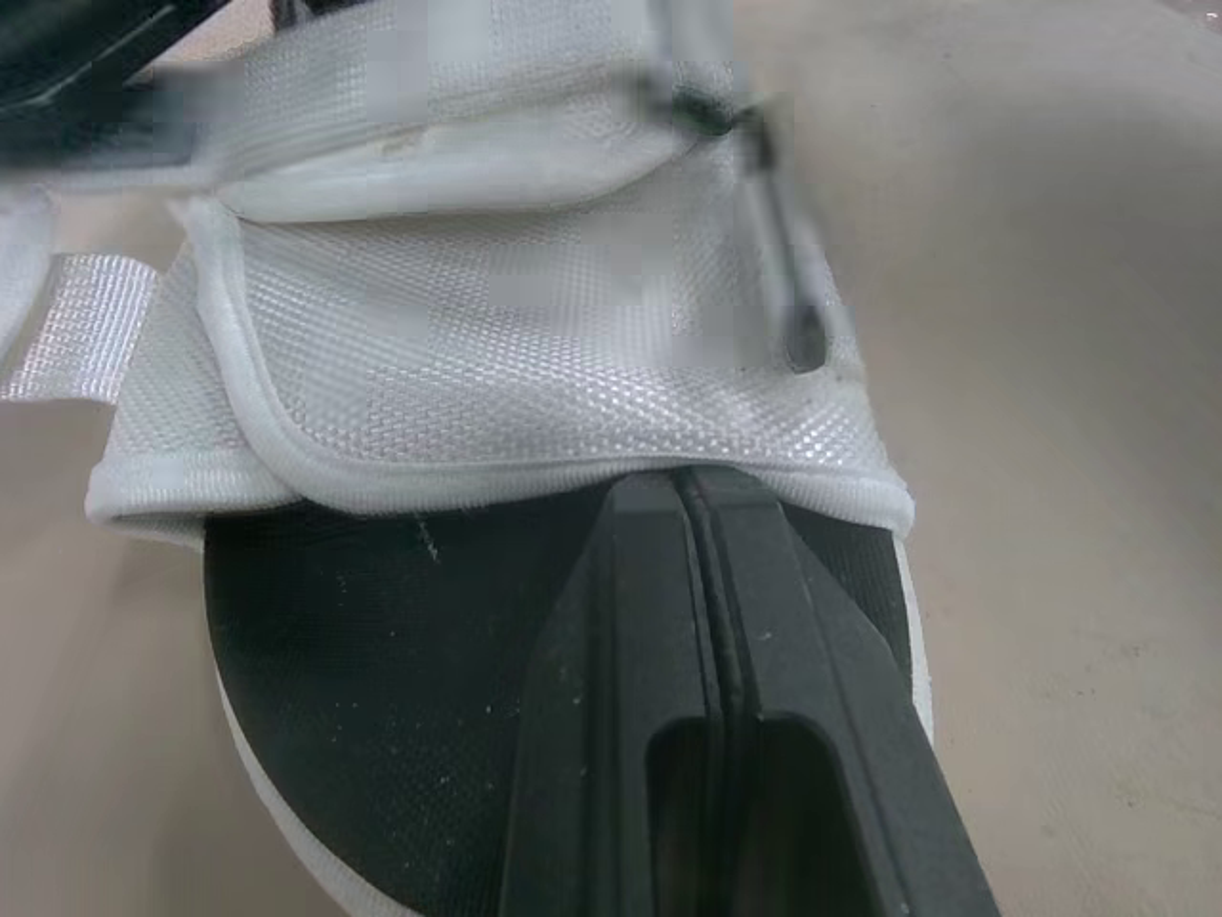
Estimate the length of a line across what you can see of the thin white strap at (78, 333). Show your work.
Real size ~ 2.4 cm
Opposite edges: (56, 397), (106, 257)
Apparent size = sqrt((106 - 56)**2 + (397 - 257)**2) = 149 px
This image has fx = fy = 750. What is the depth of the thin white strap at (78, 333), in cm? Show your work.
Distance from the camera = focal length * real size / apparent size = 750 * 2.4 / 149 = 12.1 cm
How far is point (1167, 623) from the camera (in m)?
0.099
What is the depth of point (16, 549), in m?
0.141
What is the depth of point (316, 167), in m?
0.118
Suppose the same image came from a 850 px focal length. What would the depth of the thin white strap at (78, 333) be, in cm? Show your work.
Distance from the camera = focal length * real size / apparent size = 850 * 2.4 / 149 = 13.7 cm
